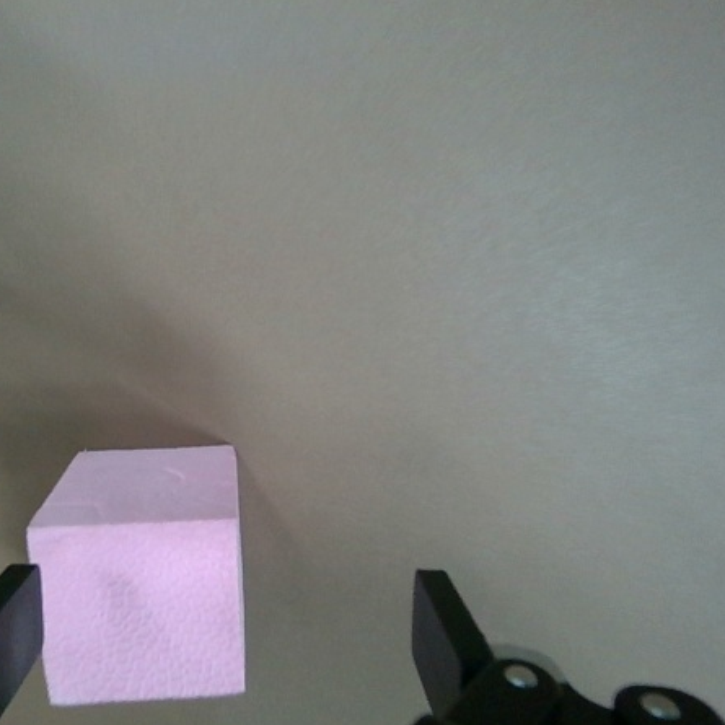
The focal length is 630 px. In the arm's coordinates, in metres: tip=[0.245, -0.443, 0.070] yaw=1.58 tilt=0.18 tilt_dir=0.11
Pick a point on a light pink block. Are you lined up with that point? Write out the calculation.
Light pink block: at (142, 592)
Going straight down, the gripper lands at: (231, 571)
Gap right in the image ≈ -0.025 m
Gap up in the image ≈ -0.005 m
Image right, in the arm's axes = (cos(yaw), sin(yaw)) = (cos(1.58), sin(1.58)) = (-0.009, 1.000)
Image up, in the arm's axes = (-sin(yaw), cos(yaw)) = (-1.000, -0.009)
Move = gap right · image right + gap up · image up = -0.025 · (-0.009, 1.000) + (-0.005) · (-1.000, -0.009) = (0.005, -0.025) m
Target = tip + move = (0.245, -0.443) + (0.005, -0.025) = (0.250, -0.468) m
Distance to move = √(0.005² + (-0.025)²) = 0.025 m
Lined up (within 0.02 m)? 0.025 ≥ 0.02, so no
